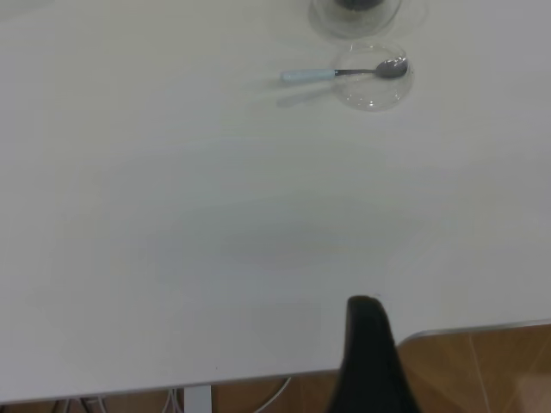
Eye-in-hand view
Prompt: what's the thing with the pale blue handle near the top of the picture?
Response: a spoon

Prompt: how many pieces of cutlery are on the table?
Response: just one

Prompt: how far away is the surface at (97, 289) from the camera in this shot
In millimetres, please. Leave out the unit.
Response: 485

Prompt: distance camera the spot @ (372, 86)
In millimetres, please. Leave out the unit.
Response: 571

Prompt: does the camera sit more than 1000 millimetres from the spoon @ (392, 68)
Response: nope

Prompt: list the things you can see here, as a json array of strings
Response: ["white table", "spoon", "small clear saucer", "clear round container with something dark in it", "cables", "brown floor", "black gripper part"]

